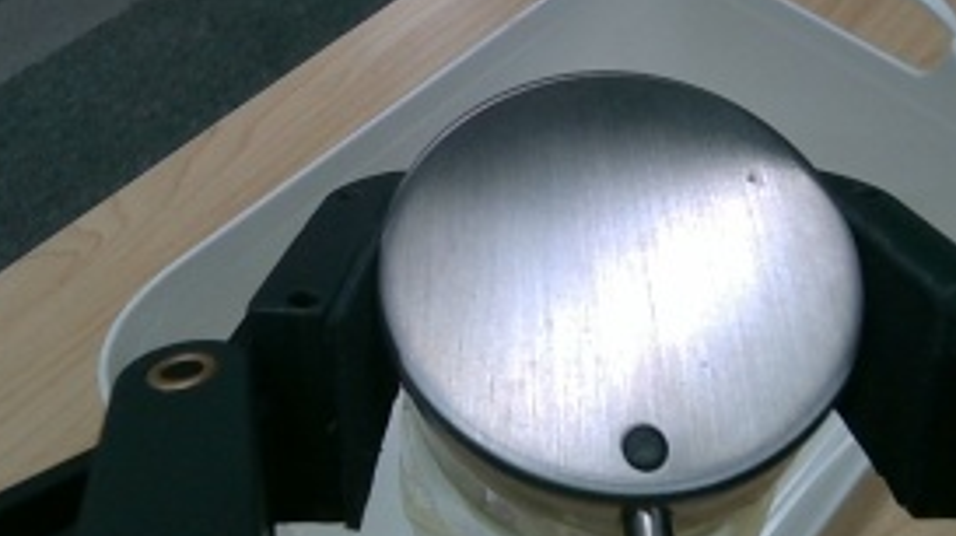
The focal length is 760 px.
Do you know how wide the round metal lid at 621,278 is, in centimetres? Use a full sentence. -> A gripper closing on the round metal lid at 621,278 needs an opening of about 4.8 cm.
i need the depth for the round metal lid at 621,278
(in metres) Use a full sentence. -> The round metal lid at 621,278 sits 0.076 m from the camera.
